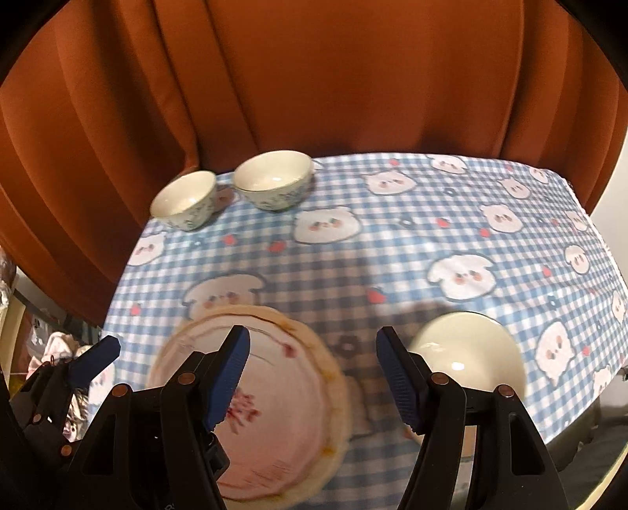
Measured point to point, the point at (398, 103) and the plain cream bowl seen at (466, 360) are 45.9 cm apart.
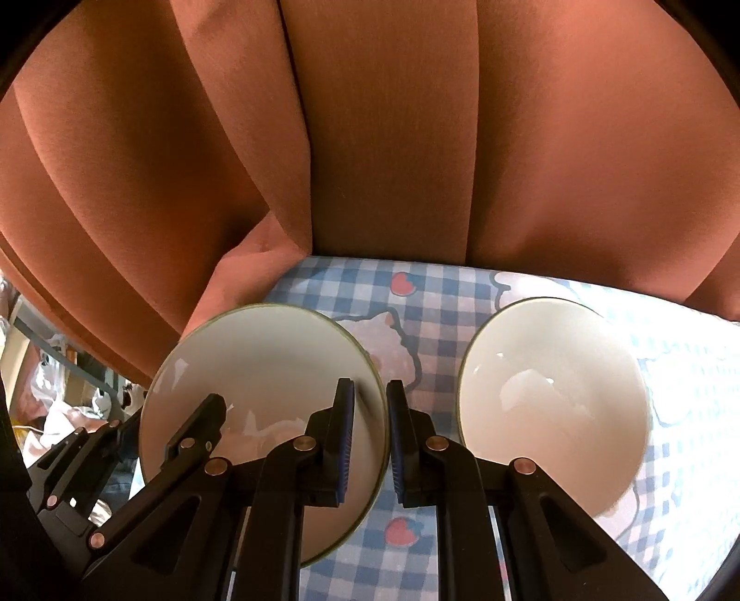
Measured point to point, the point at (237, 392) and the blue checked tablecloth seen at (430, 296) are 16.3 cm apart.
